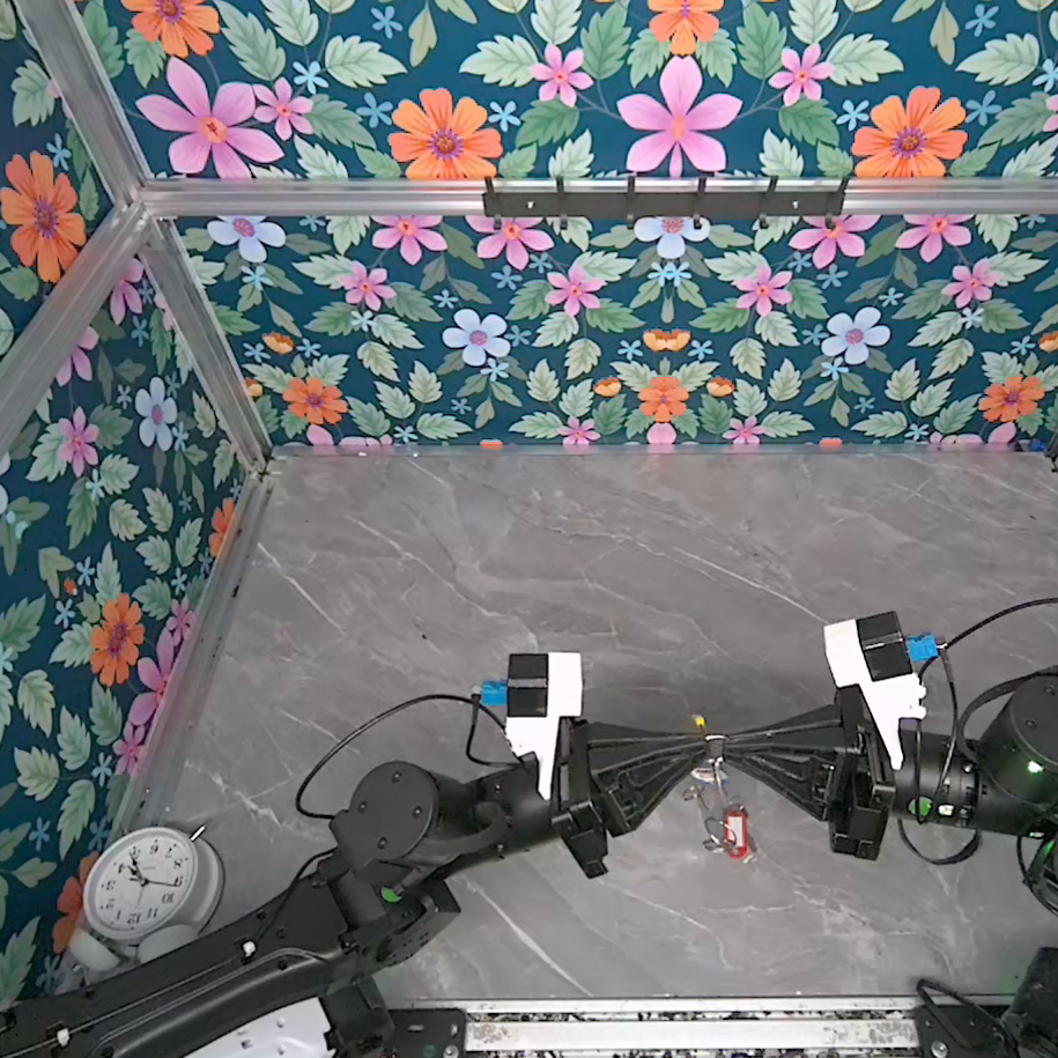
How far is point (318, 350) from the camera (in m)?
1.134
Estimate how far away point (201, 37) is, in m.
0.830
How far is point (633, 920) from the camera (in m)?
0.834
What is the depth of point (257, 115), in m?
0.889
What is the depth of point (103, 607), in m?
0.929
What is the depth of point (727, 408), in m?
1.219
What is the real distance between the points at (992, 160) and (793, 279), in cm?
24.9
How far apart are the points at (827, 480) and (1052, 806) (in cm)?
74.6
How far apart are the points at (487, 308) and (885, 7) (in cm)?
54.9
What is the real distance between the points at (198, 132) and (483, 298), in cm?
35.2
